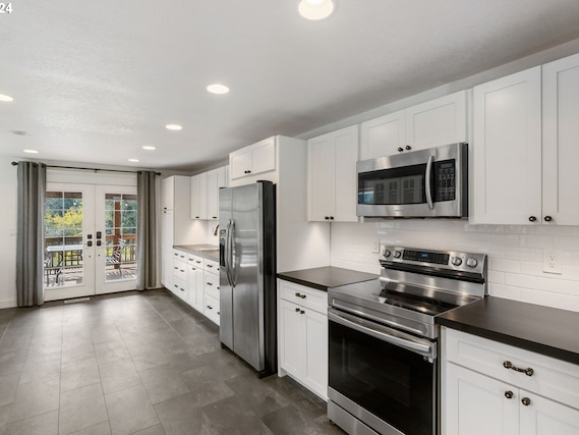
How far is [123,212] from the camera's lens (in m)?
6.16

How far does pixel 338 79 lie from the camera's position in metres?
2.25

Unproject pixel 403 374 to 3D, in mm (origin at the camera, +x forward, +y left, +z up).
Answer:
(1820, -659, -905)

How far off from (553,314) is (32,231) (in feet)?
21.5

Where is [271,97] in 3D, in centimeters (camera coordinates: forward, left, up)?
(258, 15, 98)

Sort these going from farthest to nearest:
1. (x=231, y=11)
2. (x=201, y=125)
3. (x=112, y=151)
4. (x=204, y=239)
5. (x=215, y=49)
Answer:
(x=204, y=239), (x=112, y=151), (x=201, y=125), (x=215, y=49), (x=231, y=11)

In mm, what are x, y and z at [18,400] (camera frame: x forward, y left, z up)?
(2582, 2193, -1485)

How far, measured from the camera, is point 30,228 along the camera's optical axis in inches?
202

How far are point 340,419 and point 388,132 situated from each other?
2.09 meters

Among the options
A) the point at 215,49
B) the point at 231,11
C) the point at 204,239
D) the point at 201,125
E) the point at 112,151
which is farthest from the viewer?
the point at 204,239

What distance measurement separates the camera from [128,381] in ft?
9.42

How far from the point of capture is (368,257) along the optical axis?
2885 millimetres

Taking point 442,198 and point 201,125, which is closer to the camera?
point 442,198

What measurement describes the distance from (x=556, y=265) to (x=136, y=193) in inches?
250

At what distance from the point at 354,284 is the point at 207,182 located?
3.52 metres

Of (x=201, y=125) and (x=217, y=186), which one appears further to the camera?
(x=217, y=186)

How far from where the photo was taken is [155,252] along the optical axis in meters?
6.28

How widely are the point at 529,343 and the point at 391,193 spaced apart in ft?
4.01

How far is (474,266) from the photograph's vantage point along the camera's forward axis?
2056 millimetres

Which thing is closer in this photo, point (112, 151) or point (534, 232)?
point (534, 232)

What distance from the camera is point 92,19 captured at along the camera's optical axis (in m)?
1.54

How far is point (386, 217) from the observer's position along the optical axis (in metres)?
2.36

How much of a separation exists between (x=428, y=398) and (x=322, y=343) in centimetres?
92
